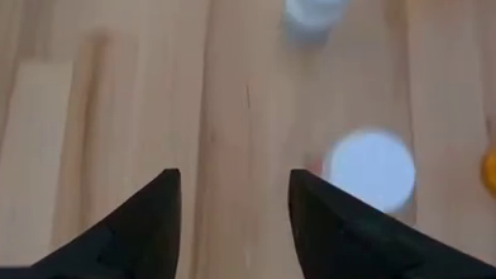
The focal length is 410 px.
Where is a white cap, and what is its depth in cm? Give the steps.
Pixel: (368, 168)
Edges: (336, 145), (413, 187)
Size in pixels = √((413 - 336)² + (187 - 145)²) = 88 px
Actual size ≈ 3.9 cm
Distance from the camera = focal length · actual size / size in pixels = 410 · 3.9 / 88 = 18.2 cm
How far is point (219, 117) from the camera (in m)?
0.28
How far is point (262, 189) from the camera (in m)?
0.27
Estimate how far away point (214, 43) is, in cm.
29.3
